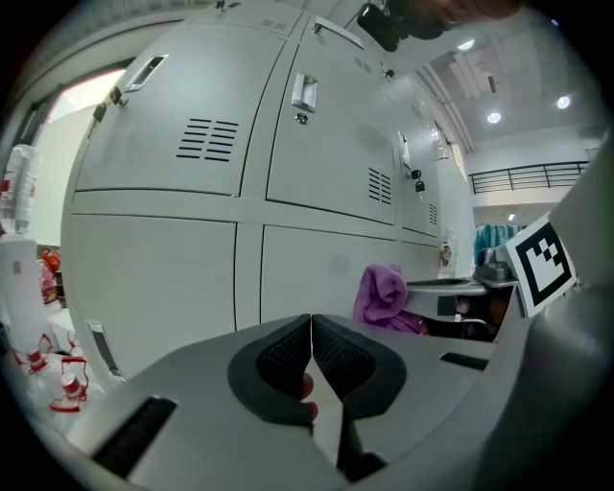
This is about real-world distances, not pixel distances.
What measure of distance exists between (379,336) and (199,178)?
0.679 ft

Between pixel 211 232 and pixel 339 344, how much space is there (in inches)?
6.02

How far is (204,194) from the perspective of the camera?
13.1cm

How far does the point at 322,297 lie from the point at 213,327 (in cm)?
14.6

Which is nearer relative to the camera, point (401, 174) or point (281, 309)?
point (281, 309)

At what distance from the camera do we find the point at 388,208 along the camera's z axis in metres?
0.256

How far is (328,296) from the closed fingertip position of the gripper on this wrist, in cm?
9.9

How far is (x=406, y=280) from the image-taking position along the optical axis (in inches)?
11.74

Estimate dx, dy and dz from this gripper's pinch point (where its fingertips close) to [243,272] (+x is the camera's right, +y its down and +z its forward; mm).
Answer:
(-81, -22, 43)

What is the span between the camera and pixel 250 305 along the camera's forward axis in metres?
0.157

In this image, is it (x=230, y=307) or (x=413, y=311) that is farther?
(x=230, y=307)

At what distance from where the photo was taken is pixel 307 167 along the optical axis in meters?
0.181

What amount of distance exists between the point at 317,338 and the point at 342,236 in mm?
146

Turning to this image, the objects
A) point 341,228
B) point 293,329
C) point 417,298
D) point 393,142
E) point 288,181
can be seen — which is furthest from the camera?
point 393,142

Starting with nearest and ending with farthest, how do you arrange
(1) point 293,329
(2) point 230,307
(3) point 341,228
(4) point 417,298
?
(1) point 293,329 < (4) point 417,298 < (2) point 230,307 < (3) point 341,228

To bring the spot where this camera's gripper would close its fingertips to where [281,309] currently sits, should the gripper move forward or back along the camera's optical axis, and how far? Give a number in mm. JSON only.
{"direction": "forward", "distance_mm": 64}

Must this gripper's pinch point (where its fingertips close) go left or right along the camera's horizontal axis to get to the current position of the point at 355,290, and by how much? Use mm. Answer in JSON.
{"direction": "right", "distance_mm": 70}

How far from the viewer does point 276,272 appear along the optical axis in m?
0.170

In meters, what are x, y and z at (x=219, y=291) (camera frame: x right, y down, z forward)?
(-0.098, 0.051, 0.141)

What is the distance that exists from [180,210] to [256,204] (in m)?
0.083

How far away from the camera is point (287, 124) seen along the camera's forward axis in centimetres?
16.4

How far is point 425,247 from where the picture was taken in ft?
1.113

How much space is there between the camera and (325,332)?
8.8 cm

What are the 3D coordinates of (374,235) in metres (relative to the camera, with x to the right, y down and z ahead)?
(0.117, -0.017, 0.240)

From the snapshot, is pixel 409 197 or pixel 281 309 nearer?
pixel 281 309

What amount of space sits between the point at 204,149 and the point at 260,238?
12.4cm

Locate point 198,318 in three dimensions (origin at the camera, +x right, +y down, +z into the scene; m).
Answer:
(-0.124, 0.084, 0.130)
